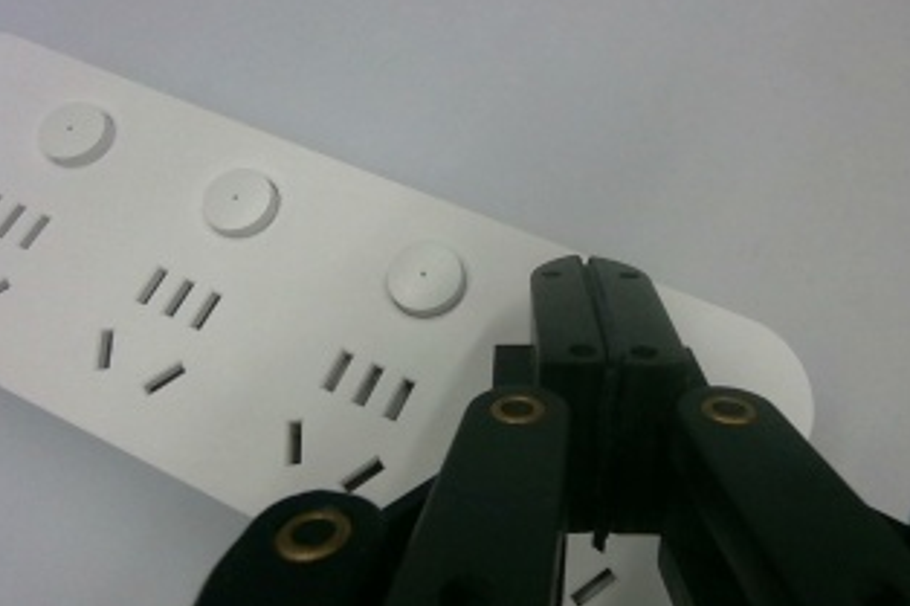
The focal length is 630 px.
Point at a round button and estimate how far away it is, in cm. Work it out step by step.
Position in the image: (424, 279)
Opposite edges: (392, 297), (460, 263)
Size in pixels = sqrt((460 - 392)**2 + (297 - 263)**2) = 76 px
Physical size ~ 1.4 cm
Depth = focal length * physical size / size in pixels = 630 * 1.4 / 76 = 11.6 cm
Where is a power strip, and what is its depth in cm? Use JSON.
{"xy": [247, 305], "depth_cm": 11.9}
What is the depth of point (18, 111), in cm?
13.6
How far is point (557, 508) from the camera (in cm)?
6.0
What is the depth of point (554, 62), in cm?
17.2
